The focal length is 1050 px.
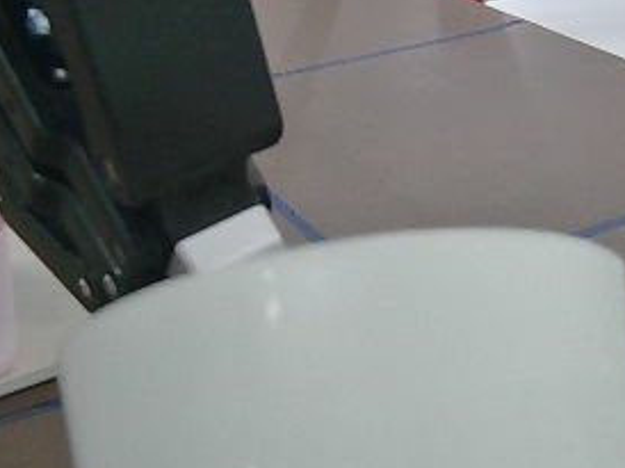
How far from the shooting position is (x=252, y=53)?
19.0 cm

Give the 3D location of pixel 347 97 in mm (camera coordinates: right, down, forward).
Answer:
(32, -123, 939)

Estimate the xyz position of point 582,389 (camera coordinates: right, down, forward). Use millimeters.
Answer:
(32, 19, 126)

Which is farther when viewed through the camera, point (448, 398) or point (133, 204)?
point (133, 204)

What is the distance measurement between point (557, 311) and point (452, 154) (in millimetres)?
693

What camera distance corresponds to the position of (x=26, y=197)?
0.800ft

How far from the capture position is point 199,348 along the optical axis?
0.125 metres

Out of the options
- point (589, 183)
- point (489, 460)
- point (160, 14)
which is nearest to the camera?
point (489, 460)

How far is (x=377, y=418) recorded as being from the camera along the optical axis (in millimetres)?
119

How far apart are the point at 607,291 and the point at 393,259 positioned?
0.103ft

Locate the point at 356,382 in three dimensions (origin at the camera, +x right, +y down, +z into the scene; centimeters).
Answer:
(0.5, 1.7, 11.9)

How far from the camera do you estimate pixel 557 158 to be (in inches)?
31.14

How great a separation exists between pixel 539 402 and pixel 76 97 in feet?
0.361

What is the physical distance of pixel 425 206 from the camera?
2.414ft

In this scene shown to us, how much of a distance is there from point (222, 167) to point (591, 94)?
2.503 feet

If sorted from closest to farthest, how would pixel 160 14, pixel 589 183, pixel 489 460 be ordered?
pixel 489 460 → pixel 160 14 → pixel 589 183

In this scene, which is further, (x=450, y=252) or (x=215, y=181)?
(x=215, y=181)

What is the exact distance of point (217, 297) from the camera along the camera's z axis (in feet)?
0.410

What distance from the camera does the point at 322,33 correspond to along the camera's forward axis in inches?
43.79

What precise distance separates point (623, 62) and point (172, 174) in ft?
2.800

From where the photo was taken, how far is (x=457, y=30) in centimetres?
109.1

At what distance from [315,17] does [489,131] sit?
380 mm
